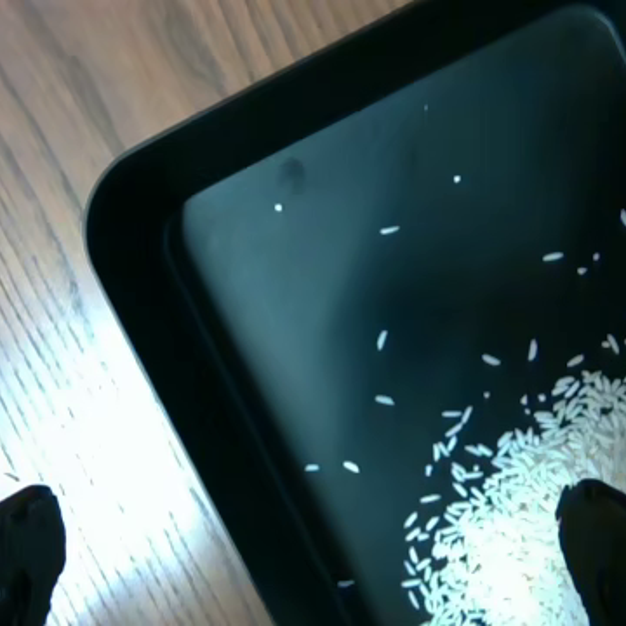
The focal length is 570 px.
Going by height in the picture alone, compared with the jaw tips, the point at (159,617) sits lower.
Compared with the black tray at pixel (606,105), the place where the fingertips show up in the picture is lower.
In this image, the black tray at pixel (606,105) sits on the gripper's right.
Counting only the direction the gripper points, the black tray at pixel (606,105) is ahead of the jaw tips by 12.2 centimeters.
